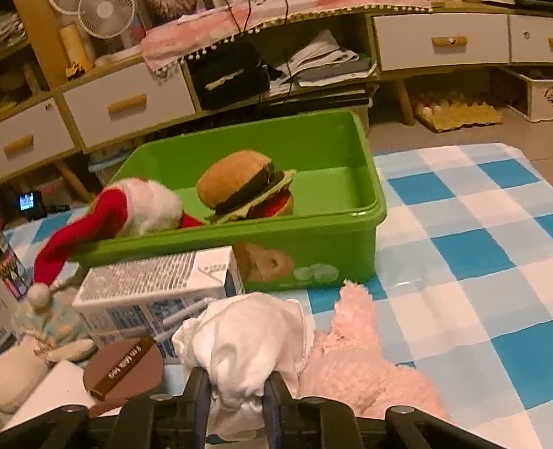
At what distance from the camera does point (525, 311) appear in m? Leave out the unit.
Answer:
0.241
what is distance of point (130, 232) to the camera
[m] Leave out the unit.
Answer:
0.302
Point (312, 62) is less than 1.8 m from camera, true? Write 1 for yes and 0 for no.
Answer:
1
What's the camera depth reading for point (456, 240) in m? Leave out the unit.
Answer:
0.315
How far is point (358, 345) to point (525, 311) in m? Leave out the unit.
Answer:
0.135
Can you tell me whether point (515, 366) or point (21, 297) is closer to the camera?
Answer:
point (515, 366)
